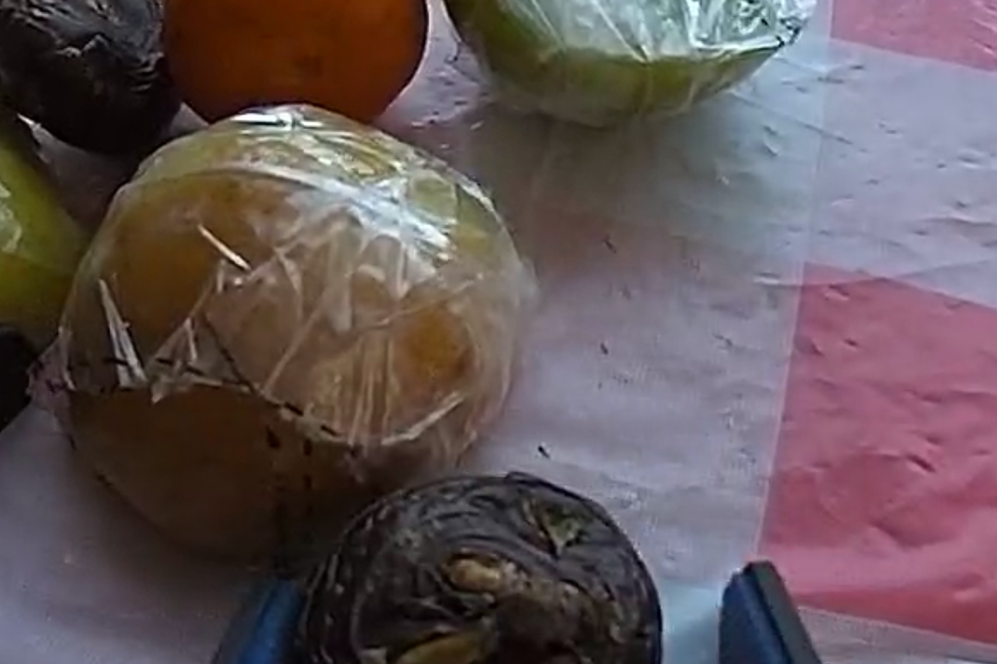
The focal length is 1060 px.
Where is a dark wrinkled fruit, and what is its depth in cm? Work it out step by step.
Position in the image: (481, 637)
Edge pixels: (299, 645), (661, 645)
Size in pixels = 661 - 299 = 362 px
Actual size: about 3.9 cm
Depth = focal length * actual size / size in pixels = 1060 * 3.9 / 362 = 11.4 cm
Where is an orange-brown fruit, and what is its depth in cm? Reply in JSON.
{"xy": [299, 2], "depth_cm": 14.8}
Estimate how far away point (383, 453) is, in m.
0.123
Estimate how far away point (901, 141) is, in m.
0.174
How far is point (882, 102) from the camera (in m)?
0.180
